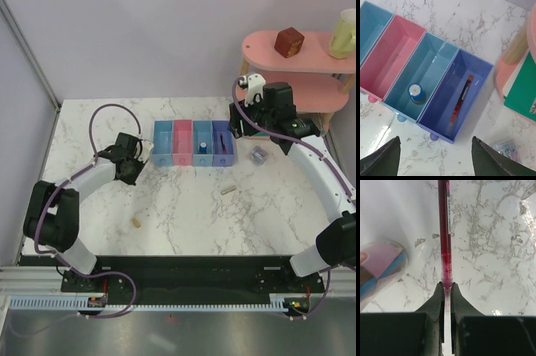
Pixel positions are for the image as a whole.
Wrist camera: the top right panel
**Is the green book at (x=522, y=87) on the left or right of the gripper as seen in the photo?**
right

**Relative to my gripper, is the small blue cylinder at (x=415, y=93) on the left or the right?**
left

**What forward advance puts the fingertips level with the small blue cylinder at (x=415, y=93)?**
approximately 182 mm

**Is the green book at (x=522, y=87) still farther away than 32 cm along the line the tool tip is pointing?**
no

